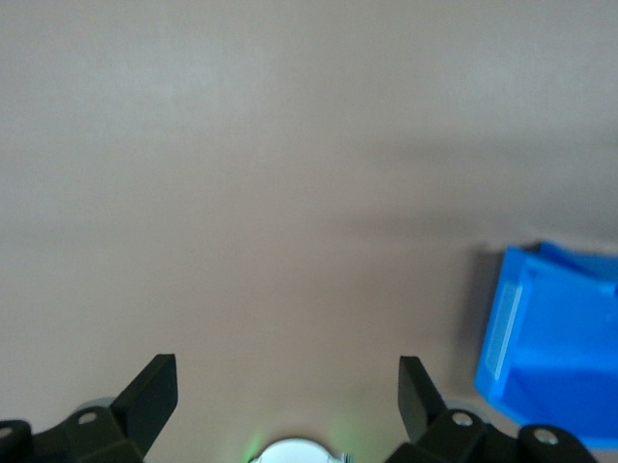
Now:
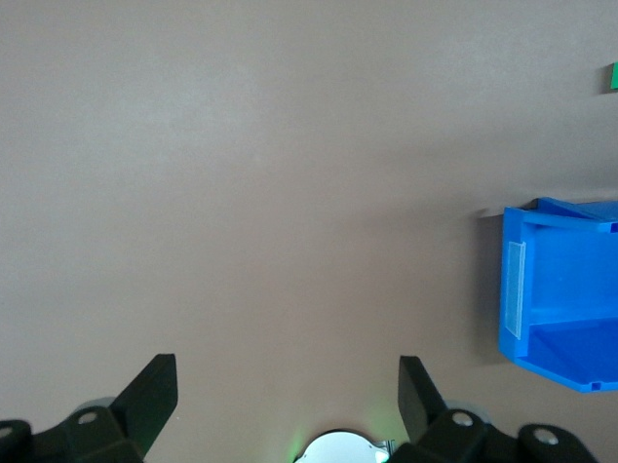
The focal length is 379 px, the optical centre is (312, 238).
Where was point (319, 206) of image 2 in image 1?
[317, 212]
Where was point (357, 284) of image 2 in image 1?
[343, 297]
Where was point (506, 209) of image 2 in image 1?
[508, 248]
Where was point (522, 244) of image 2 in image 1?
[519, 287]
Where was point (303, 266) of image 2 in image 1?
[291, 271]
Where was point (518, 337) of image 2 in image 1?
[496, 376]
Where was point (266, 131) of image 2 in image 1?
[275, 124]
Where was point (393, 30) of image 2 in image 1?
[427, 41]
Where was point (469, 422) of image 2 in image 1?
on the gripper
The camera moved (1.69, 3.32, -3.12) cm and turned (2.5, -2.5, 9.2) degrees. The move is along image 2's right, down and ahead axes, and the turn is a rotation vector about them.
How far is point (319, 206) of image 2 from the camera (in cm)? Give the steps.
Same point in image 1: (317, 212)
Lens distortion: small
Corrected for the turn = (317, 212) rotated by (-2.5, 2.5, -9.2) degrees = (331, 227)
Shift in y = 227 - 206 = 21 px
Pixels from centre = 227 - 238 = -11 px
Depth = (focal length × move down - pixels from centre × move ahead) / shift = (379 × 3.32 - (-11) × (-3.12)) / 21 = (1258.28 - 34.32) / 21 = 1223.96 / 21 = 58.3 cm
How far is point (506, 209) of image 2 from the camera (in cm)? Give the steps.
Same point in image 1: (508, 248)
Lens distortion: small
Corrected for the turn = (508, 248) rotated by (-2.5, 2.5, -9.2) degrees = (530, 231)
Shift in x = 530 - 506 = 24 px
Pixels from centre = 530 - 312 = 218 px
Depth = (focal length × move right - pixels from centre × move ahead) / shift = (379 × 1.69 - 218 × (-3.12)) / 24 = (640.51 - (-680.16)) / 24 = 1320.67 / 24 = 55.0 cm
